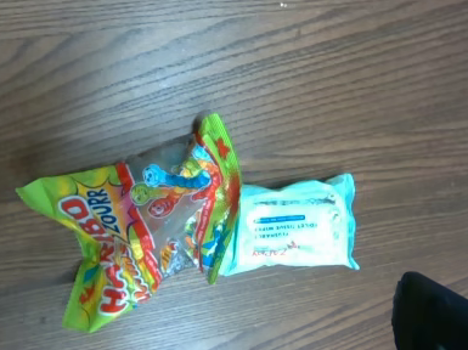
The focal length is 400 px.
Q: How far are the gripper fingertips from the packet @ column 295, row 226? Reply in plain English.
A: The fingertips are 25.9 centimeters from the packet @ column 295, row 226.
